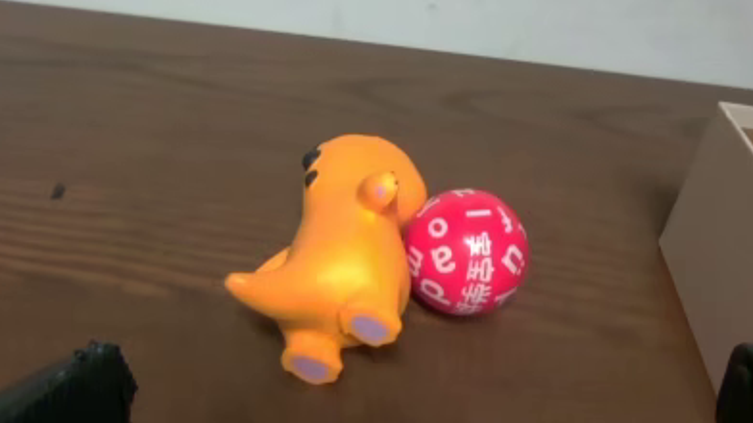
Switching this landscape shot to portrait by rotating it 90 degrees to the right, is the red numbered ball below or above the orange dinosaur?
below
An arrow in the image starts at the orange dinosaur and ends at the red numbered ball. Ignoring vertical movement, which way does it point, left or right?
right
